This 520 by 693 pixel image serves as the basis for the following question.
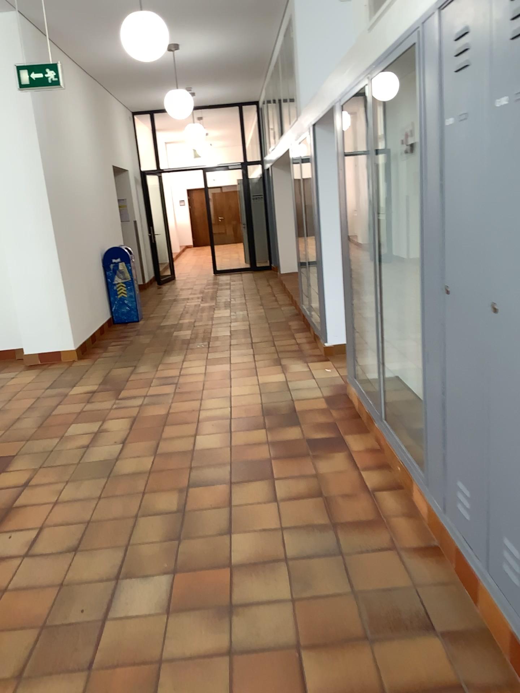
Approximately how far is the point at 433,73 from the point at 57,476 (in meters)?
3.01

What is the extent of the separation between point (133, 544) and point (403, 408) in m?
1.88

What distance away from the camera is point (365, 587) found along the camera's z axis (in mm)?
2340

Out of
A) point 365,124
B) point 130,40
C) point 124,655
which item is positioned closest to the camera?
point 124,655

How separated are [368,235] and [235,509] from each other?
2139mm

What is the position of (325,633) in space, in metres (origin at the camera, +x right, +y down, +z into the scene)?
(0.24, 1.08, 2.12)

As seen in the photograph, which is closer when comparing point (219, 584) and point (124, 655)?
point (124, 655)

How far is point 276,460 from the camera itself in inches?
140

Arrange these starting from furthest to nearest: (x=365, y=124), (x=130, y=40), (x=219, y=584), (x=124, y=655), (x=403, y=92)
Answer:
1. (x=130, y=40)
2. (x=365, y=124)
3. (x=403, y=92)
4. (x=219, y=584)
5. (x=124, y=655)

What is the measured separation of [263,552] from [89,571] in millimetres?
786

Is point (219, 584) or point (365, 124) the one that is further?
point (365, 124)

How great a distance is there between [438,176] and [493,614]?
1.59m

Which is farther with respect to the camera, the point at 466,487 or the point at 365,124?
the point at 365,124

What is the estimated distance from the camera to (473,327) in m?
2.00

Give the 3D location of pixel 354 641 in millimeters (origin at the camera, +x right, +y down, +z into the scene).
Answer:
(344, 1084, 2064)

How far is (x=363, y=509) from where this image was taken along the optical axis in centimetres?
292

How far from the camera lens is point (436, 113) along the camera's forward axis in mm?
2127

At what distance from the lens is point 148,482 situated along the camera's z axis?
3402 mm

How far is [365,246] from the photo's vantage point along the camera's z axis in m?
4.11

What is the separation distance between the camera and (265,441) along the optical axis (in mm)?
3834

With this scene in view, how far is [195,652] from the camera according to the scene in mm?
2080

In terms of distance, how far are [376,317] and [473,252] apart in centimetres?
248

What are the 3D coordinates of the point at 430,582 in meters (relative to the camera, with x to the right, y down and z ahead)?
(0.70, 0.99, 2.34)
